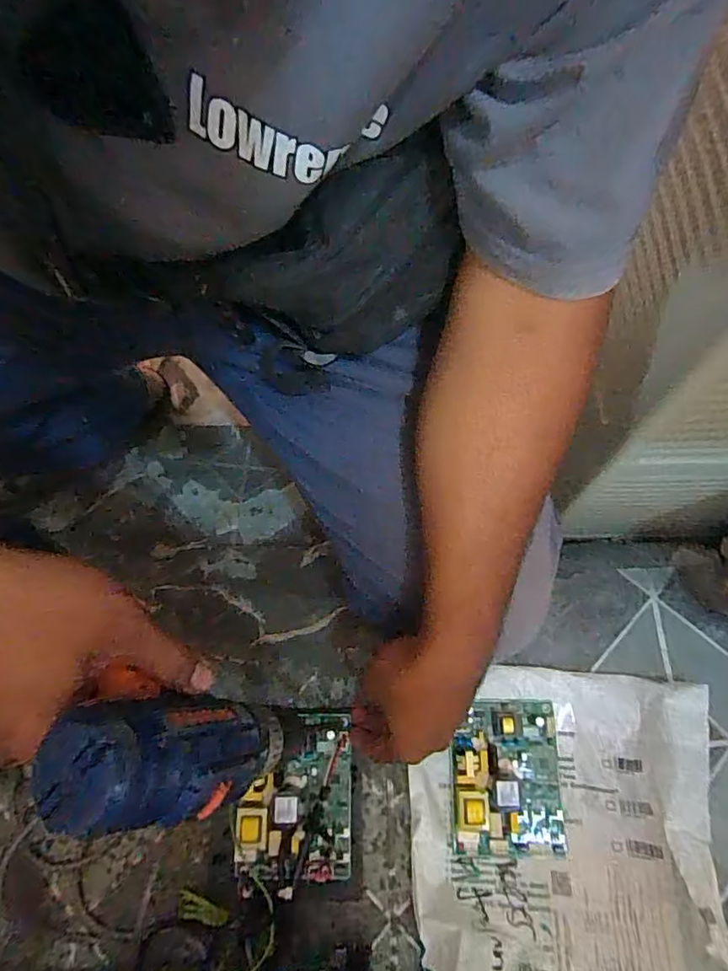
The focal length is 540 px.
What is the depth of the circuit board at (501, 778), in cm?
47.9
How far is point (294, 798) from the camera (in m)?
0.452
